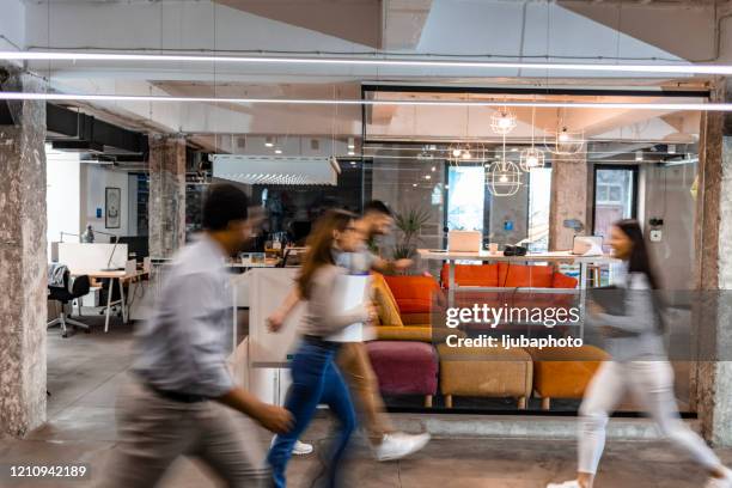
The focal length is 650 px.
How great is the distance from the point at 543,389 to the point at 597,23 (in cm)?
286

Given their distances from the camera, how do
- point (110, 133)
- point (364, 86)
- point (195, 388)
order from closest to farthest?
point (195, 388), point (364, 86), point (110, 133)

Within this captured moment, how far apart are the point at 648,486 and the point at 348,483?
191 cm

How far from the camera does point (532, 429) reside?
4828mm

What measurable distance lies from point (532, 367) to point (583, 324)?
1.78ft

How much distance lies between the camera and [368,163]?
6.18m

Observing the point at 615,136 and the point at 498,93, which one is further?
the point at 615,136

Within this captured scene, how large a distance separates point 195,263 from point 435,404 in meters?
3.36

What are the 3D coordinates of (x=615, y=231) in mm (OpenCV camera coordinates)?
(1376, -69, 3568)

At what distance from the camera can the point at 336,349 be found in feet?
10.2

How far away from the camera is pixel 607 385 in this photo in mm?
3488

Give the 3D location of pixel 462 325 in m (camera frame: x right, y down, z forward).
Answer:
(0.75, 0.64, 5.06)

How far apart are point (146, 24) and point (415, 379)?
3.44m

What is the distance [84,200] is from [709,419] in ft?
39.1

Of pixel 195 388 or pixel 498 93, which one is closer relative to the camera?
pixel 195 388

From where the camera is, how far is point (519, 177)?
8.31 meters

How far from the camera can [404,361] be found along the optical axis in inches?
195

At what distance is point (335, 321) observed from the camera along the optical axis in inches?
119

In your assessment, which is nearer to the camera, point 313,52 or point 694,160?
point 313,52

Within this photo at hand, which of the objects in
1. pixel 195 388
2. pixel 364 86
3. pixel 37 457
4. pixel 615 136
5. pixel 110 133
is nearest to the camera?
pixel 195 388

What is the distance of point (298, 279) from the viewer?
3119mm

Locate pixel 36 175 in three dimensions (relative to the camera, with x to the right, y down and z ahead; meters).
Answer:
(-2.42, -0.51, 4.76)

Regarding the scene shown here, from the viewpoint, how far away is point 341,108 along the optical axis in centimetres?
825
